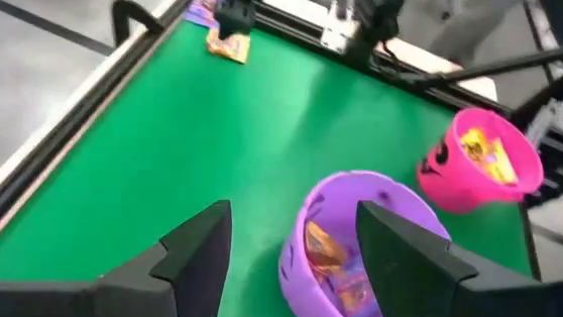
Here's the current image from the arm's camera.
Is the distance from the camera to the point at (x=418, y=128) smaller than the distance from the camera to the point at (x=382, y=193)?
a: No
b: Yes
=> a: No
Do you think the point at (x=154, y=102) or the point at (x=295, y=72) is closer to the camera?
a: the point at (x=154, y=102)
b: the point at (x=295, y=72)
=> a: the point at (x=154, y=102)
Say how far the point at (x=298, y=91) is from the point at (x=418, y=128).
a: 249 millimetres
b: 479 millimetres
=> a: 249 millimetres
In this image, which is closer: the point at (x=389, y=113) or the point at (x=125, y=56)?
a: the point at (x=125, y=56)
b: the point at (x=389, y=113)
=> a: the point at (x=125, y=56)
